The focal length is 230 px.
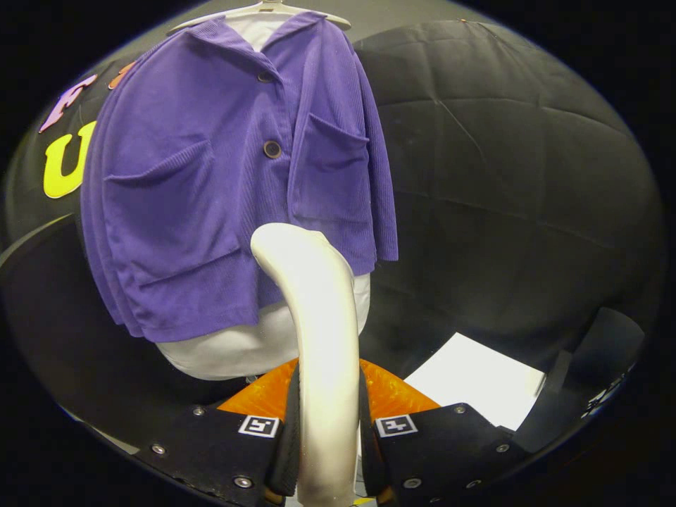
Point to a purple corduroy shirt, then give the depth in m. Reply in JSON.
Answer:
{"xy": [223, 183], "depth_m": 0.194}

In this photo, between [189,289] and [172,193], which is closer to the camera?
[172,193]

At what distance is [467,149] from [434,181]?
15.2cm

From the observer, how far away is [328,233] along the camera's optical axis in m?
0.26

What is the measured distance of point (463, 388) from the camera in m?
0.46

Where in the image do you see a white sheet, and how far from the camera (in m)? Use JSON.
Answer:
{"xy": [477, 380], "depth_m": 0.462}

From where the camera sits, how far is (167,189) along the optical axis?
163 millimetres

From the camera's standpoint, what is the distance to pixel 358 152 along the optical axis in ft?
0.75

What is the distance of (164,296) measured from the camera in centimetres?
19.1

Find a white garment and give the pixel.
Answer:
(237,345)

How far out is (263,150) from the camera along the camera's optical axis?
191 mm

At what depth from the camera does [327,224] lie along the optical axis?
0.837ft

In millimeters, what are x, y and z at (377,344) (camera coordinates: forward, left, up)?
(905, -171, -444)

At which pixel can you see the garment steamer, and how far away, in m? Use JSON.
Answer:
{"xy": [318, 331], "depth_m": 0.116}

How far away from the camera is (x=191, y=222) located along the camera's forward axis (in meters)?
0.19

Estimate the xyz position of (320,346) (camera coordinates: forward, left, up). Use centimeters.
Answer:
(11.1, 0.9, -5.5)

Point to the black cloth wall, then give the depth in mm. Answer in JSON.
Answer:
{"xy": [504, 176], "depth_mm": 429}

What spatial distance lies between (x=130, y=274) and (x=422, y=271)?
713 millimetres

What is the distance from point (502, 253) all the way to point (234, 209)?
596mm

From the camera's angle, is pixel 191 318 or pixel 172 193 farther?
pixel 191 318

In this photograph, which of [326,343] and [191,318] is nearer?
[326,343]

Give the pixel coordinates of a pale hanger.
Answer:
[267,5]

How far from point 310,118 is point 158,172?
15.8 cm
